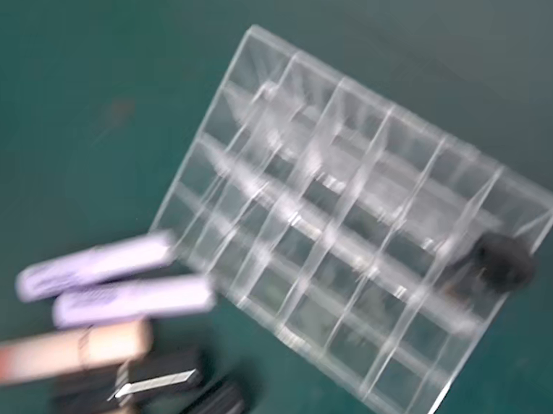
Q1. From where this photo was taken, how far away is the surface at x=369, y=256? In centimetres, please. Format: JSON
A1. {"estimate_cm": 26.0}

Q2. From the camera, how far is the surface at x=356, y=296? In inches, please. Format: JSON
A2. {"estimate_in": 10.1}

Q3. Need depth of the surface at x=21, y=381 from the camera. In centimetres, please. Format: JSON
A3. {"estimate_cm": 26.4}

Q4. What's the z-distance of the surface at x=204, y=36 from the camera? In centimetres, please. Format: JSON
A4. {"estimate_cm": 30.6}

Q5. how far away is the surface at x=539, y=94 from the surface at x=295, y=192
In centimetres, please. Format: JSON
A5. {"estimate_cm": 14.5}

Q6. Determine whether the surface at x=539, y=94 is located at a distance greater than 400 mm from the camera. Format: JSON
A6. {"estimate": false}

